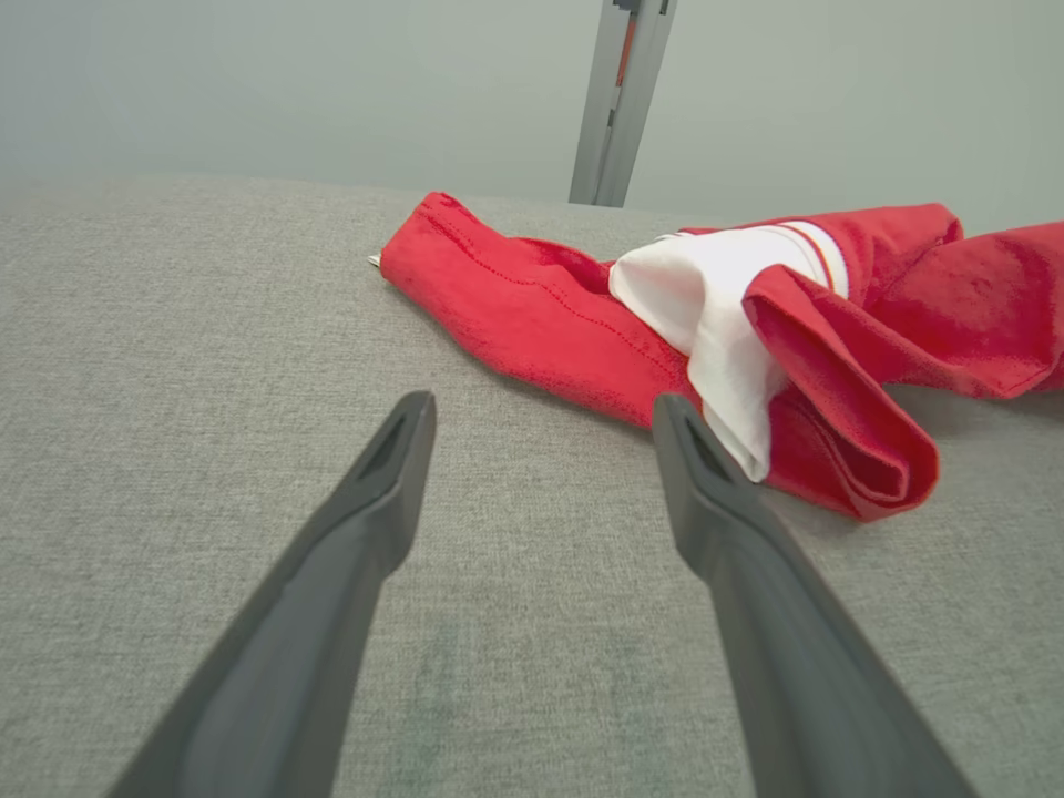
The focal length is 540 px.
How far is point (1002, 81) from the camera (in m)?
0.657
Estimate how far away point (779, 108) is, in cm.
64.9
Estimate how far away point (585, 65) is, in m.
0.594
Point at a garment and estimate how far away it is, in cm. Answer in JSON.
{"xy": [771, 317], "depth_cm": 17.0}
